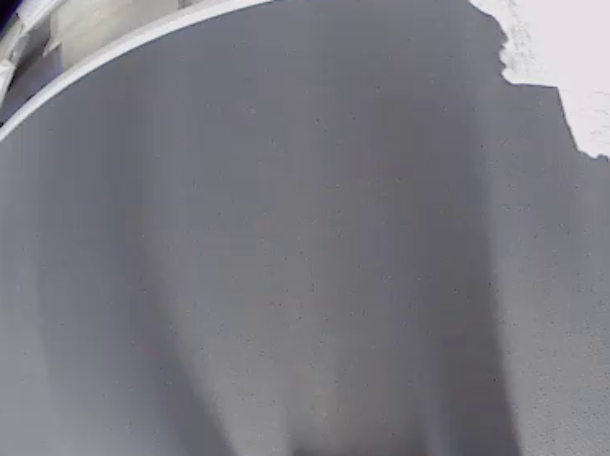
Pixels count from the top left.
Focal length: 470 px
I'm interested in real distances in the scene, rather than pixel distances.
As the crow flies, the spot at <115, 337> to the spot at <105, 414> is 2.0 cm.
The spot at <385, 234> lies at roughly 7.7 cm from the camera.
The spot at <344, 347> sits 7.6 cm from the camera.
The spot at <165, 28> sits 9.1 cm from the camera.
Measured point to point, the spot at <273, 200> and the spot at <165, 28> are 5.6 cm apart.
